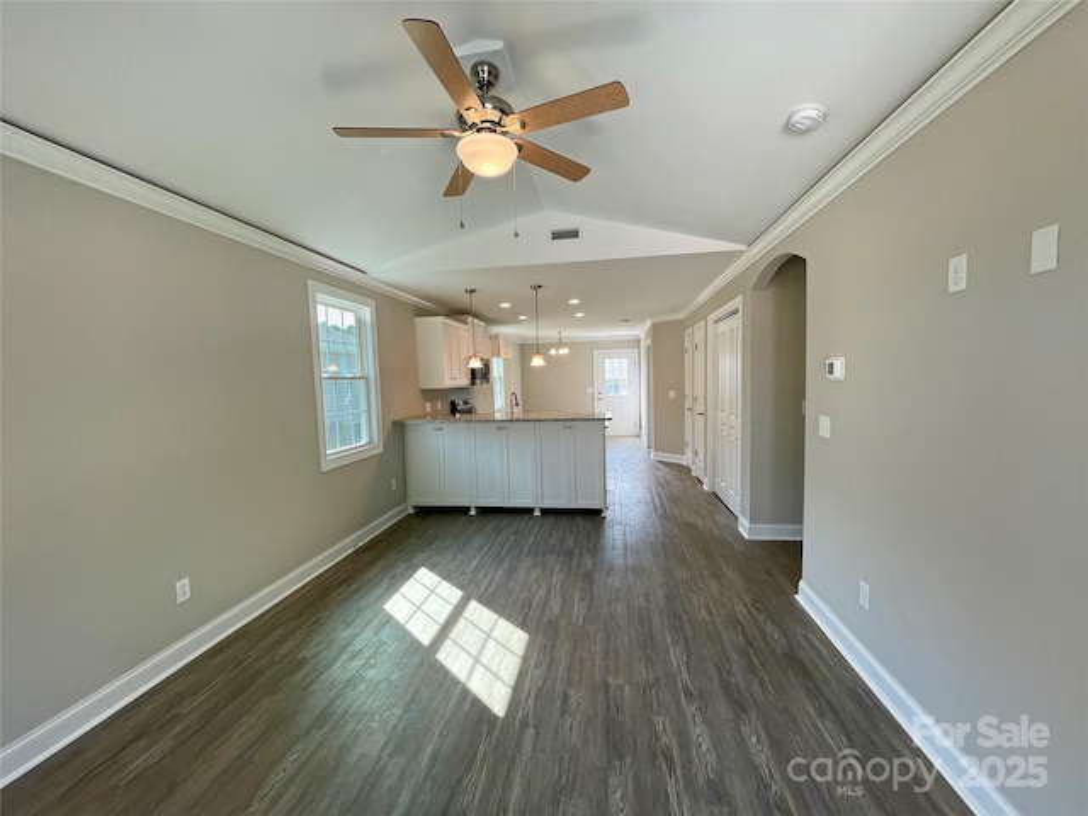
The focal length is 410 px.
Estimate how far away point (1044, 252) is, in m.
1.165
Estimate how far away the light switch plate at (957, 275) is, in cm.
145.4
